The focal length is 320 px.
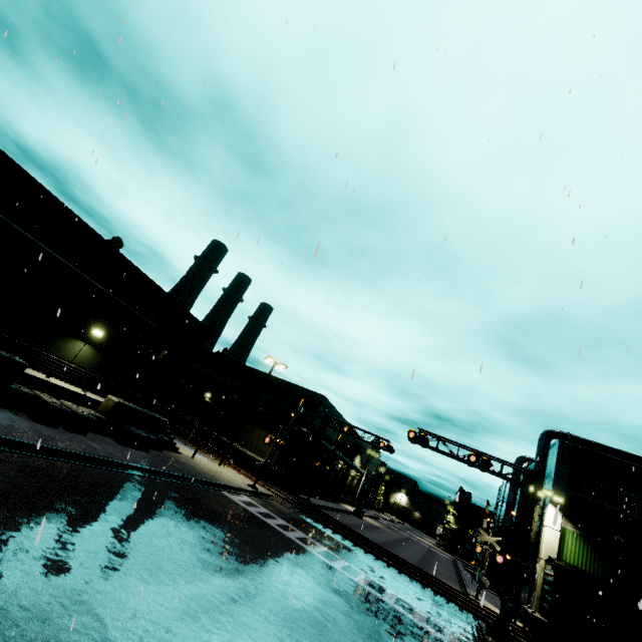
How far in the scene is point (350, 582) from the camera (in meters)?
14.6

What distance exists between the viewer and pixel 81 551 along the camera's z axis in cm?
699

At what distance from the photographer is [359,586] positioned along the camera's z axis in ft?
48.2

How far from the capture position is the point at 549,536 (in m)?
26.4

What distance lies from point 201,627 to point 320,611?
5.15m

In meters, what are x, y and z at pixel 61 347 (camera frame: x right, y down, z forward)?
(-13.49, 1.38, 16.70)

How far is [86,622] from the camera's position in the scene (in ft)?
17.2

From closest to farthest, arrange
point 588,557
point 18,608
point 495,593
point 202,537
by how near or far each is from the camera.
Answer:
point 18,608
point 202,537
point 588,557
point 495,593

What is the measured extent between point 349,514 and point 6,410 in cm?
4402

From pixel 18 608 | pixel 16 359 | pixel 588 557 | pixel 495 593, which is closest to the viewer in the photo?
pixel 18 608

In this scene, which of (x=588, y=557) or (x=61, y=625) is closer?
(x=61, y=625)

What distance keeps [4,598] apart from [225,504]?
13183mm

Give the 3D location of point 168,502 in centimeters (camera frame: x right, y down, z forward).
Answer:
(-610, 722, 1280)

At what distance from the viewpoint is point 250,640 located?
22.7 feet

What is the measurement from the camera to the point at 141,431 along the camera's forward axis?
1814 centimetres

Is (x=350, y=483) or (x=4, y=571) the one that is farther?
(x=350, y=483)

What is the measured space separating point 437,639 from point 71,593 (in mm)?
14205

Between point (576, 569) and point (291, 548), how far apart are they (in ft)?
74.3

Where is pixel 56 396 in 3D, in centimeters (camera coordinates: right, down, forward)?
(-1266, 363, 1538)

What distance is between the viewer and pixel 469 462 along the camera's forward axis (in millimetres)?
21703

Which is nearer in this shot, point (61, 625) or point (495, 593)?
point (61, 625)

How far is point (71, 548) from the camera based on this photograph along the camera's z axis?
22.7ft

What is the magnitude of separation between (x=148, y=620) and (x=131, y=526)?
4.01m
